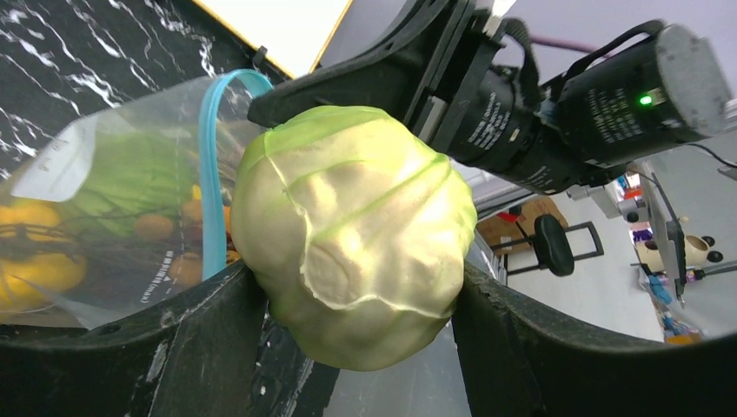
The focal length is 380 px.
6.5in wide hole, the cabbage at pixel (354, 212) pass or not yep
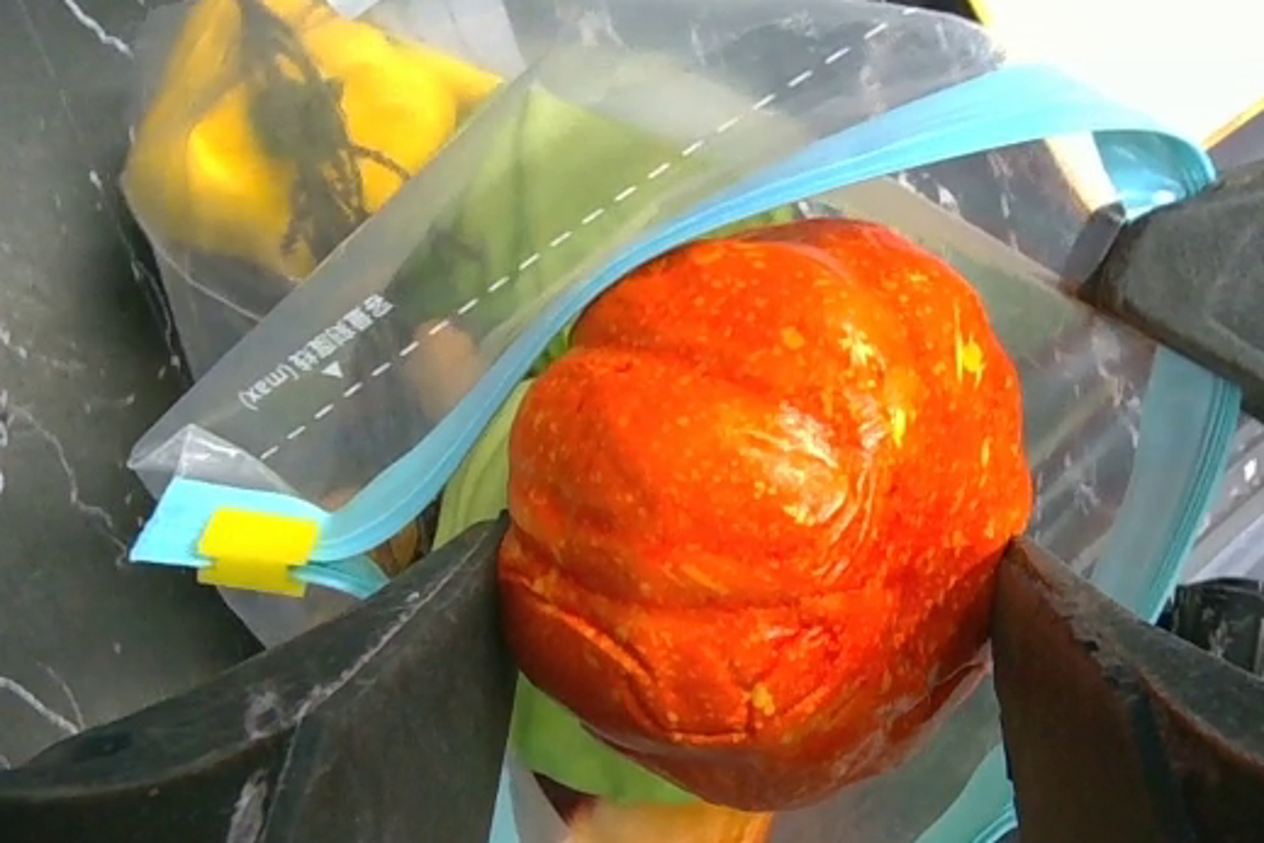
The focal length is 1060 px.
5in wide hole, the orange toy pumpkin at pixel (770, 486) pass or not yep
